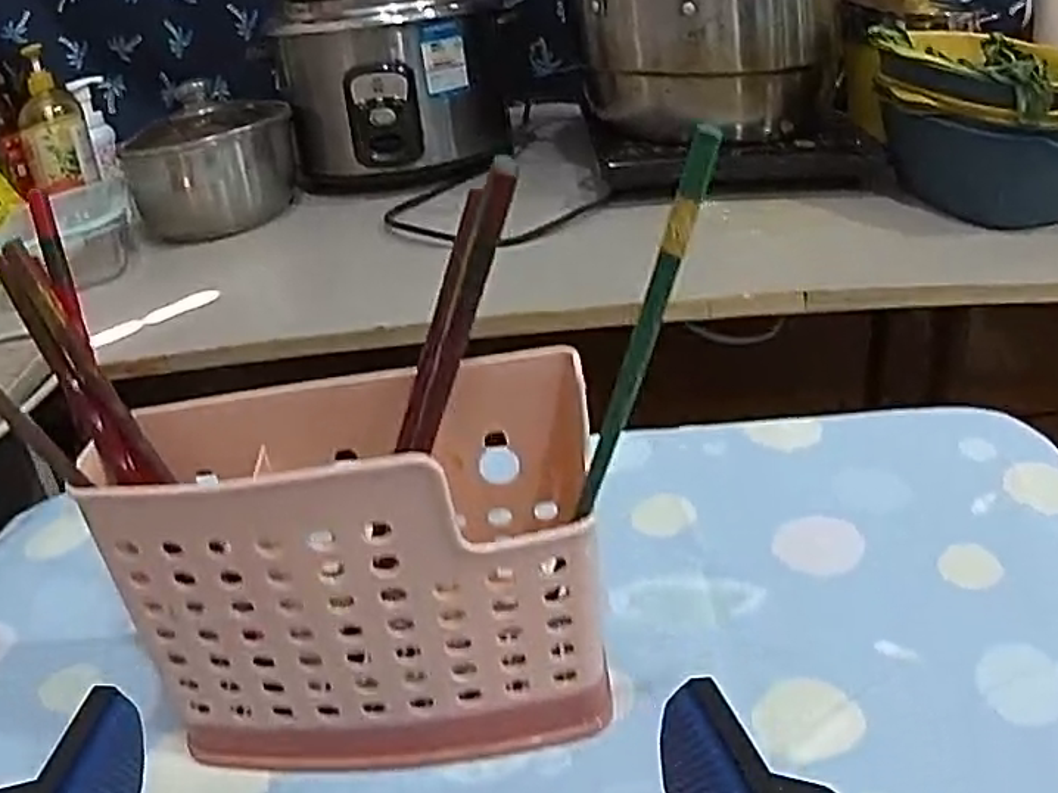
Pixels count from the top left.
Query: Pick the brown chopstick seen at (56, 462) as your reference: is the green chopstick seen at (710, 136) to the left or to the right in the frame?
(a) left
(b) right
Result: b
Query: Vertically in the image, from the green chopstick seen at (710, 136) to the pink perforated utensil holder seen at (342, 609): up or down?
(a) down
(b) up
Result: a
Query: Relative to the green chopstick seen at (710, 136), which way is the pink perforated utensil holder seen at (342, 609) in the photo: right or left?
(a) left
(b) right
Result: a
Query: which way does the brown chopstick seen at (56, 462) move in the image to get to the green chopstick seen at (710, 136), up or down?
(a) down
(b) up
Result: b
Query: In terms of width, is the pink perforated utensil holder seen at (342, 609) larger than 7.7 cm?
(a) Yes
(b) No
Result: a
